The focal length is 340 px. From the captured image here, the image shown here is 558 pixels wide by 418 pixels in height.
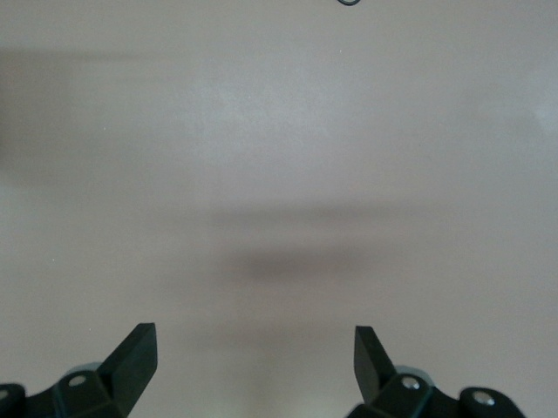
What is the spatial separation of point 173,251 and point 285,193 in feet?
0.71

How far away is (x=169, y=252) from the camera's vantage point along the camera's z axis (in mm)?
579

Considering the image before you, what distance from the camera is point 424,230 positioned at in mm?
576

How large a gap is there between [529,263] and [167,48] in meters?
0.71

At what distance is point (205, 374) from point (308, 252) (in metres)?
0.30

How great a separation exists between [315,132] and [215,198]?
196 millimetres

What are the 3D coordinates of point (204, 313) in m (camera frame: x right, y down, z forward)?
(-0.136, 0.183, 0.598)

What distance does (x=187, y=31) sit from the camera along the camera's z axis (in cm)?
52.1

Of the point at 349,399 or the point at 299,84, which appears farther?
the point at 349,399

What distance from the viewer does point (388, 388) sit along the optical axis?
0.10 meters

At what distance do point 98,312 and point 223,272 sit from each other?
0.24m

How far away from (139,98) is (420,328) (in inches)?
24.58

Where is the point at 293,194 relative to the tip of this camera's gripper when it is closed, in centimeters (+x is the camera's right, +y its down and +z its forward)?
(3.1, -8.6, 40.1)

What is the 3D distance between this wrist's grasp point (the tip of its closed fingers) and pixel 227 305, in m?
0.45

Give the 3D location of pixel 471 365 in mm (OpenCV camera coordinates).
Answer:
(352, 288, 619)

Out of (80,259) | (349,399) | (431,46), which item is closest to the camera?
(431,46)

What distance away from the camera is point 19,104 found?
537mm

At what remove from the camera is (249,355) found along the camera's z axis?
2.011 feet

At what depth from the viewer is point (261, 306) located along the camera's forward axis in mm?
597

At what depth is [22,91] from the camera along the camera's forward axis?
53.4cm

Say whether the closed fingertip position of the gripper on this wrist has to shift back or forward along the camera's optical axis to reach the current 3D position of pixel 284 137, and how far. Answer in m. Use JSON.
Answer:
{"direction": "forward", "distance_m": 0.385}

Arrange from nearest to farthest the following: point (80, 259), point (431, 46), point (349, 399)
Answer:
point (431, 46) → point (80, 259) → point (349, 399)

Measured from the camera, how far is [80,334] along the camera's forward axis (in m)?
0.60

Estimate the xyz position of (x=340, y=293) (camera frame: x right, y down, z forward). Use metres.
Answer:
(0.104, 0.147, 0.594)

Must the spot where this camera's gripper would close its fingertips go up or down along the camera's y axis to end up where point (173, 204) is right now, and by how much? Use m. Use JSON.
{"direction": "up", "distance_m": 0.070}

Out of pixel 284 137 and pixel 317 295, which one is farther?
pixel 317 295

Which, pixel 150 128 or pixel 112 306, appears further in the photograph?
pixel 112 306
